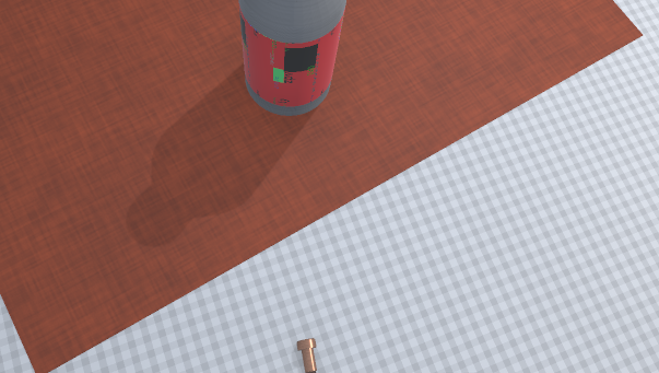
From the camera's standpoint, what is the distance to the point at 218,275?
0.390 meters

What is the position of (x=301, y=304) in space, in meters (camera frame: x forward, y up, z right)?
(0.390, -0.079, -0.019)

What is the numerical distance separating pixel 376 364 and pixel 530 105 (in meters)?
0.234

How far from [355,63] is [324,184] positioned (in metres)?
0.104

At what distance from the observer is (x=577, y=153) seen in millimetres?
448

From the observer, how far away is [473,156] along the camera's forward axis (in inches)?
17.28

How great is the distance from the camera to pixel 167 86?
1.423ft

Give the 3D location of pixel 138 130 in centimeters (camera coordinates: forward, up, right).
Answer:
(42.0, 4.0, -13.9)

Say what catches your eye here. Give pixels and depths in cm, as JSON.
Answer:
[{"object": "bottle", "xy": [291, 16], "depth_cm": 32.7}, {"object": "bolt", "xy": [310, 368], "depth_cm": 36.7}]

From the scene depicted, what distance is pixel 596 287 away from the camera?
413 millimetres

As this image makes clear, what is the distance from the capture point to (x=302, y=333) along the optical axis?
0.383 metres

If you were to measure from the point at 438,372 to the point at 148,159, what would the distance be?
248 mm

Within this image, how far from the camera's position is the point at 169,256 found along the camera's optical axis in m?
0.391

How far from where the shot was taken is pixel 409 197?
42.3 centimetres
